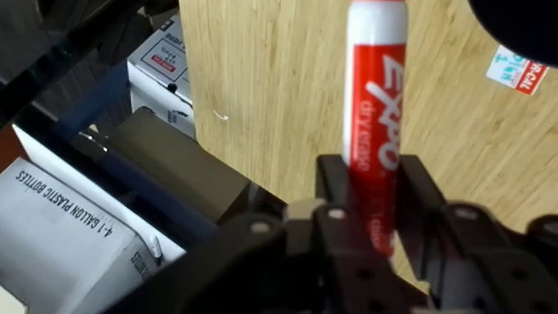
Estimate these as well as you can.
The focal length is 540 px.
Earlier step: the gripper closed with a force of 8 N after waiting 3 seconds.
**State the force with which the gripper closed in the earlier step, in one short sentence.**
The gripper closed with a force of 8 N.

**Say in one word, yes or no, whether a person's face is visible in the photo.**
No

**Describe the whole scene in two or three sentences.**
A black gripper holds a red and white Expo dry erase marker above a light wood-grain surface. Cardboard boxes sit off to the left beyond the edge of the surface, one of them printed with text about gallon plastic bottles. Part of a dark round object and a small red and white label are at the upper right.

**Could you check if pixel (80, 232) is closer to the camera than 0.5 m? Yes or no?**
no

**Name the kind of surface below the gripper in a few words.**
A light wood-grain surface

